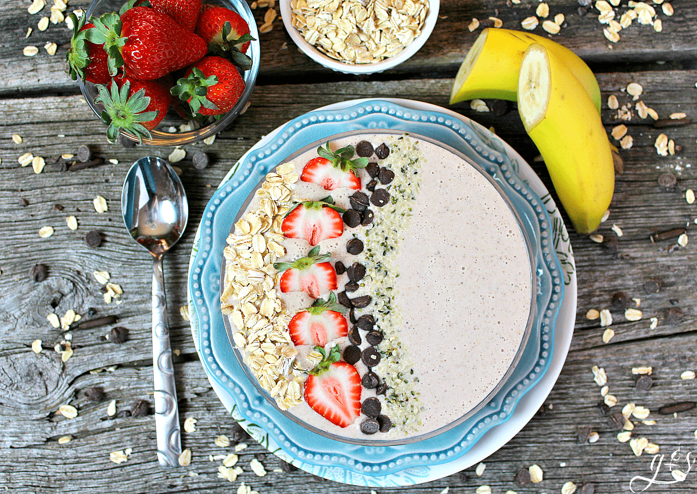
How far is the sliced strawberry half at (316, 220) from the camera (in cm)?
55.3
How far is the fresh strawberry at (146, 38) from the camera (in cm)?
53.6
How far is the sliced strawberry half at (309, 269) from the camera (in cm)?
55.4
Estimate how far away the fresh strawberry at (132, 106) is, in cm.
54.5
